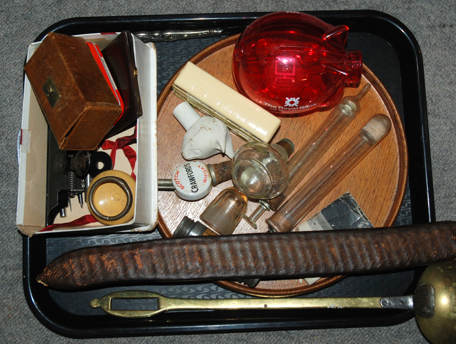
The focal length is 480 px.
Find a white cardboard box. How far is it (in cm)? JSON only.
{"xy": [39, 152], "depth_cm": 52.1}
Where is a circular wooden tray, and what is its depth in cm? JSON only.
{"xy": [361, 180], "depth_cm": 54.0}
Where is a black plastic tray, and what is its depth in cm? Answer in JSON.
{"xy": [415, 208], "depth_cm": 57.2}
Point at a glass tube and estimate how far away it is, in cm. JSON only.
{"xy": [314, 149], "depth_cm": 54.1}
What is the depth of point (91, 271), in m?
0.473
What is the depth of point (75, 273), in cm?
47.4
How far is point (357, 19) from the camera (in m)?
0.571
